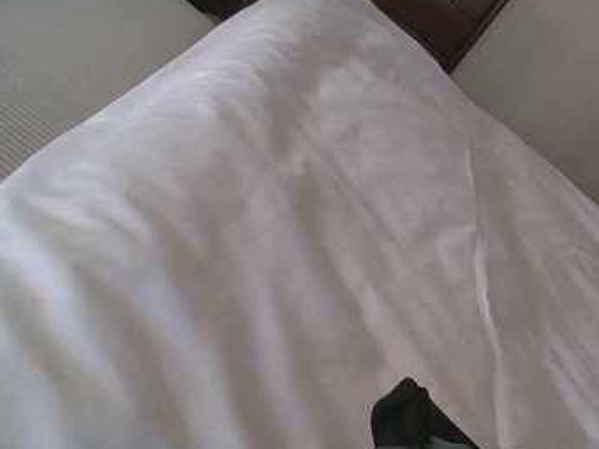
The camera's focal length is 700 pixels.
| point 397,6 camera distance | 111.1 inches |
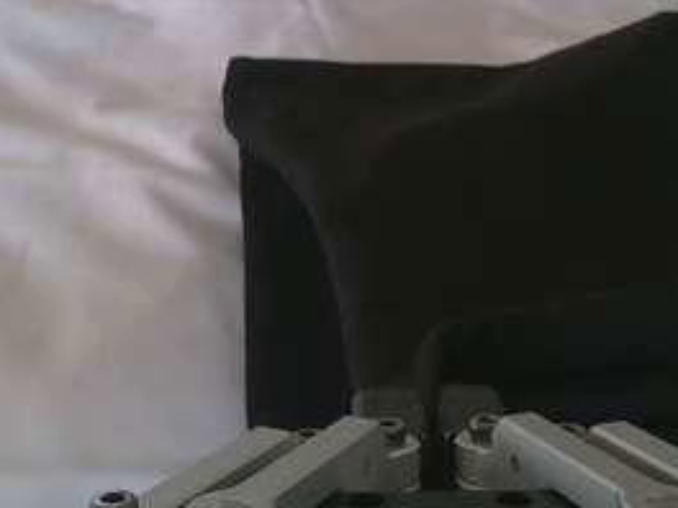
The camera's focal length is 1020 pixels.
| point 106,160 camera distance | 16.1 inches |
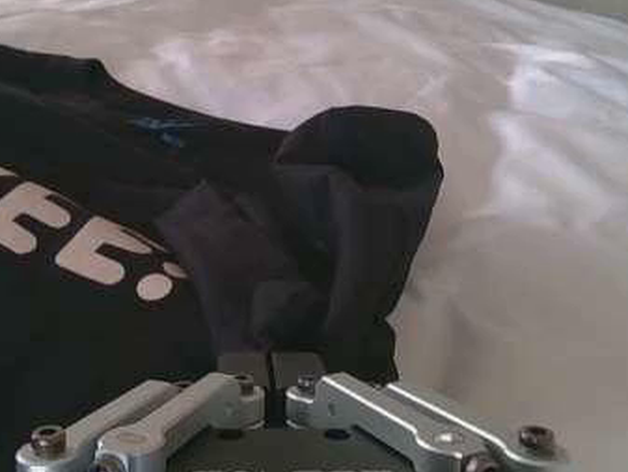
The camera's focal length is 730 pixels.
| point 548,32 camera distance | 39.8 inches |
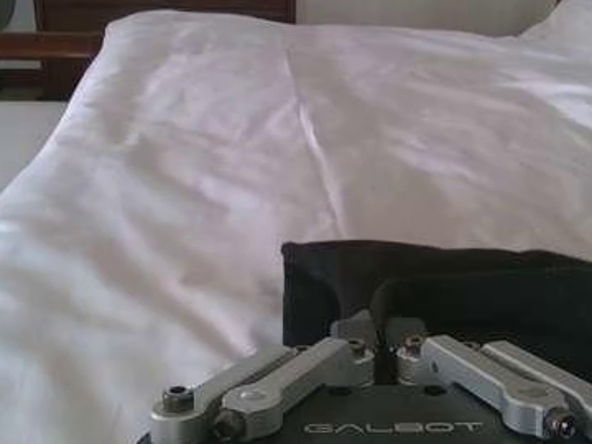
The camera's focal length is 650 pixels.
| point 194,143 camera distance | 28.2 inches |
